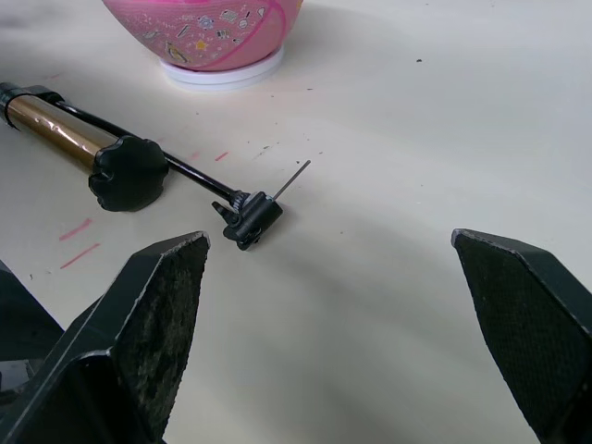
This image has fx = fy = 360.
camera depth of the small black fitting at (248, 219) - 181 mm
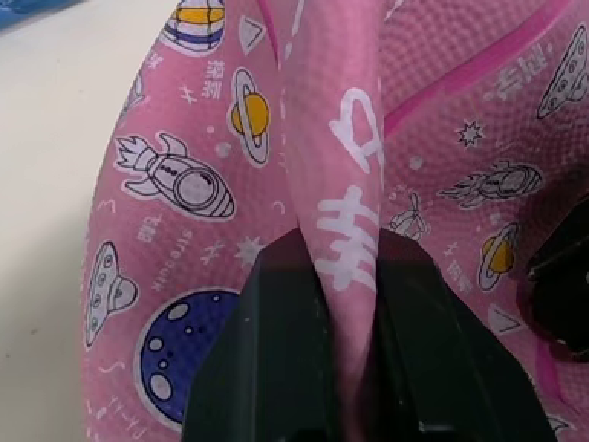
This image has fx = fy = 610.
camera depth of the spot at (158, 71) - 120 mm
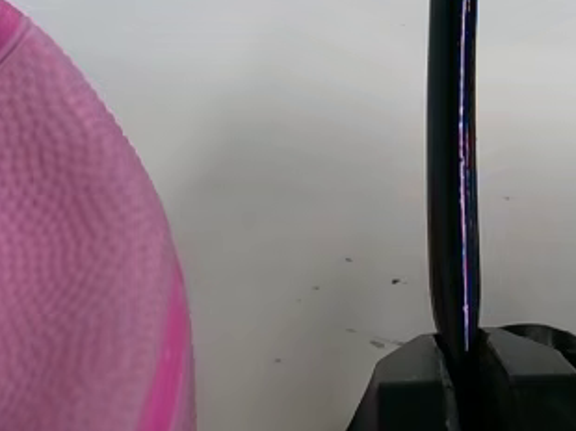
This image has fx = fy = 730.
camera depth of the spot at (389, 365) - 83 mm
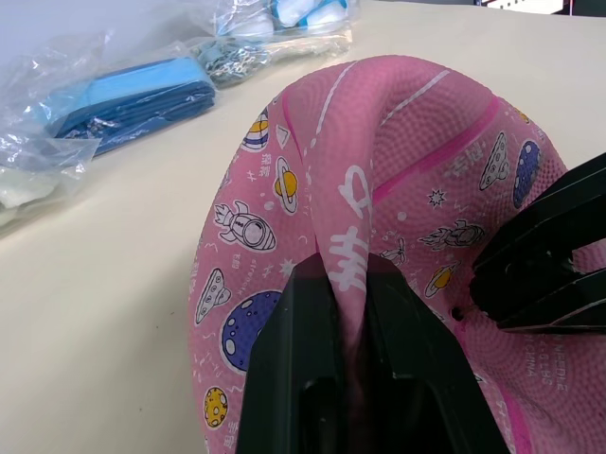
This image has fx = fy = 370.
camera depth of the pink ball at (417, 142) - 101 mm
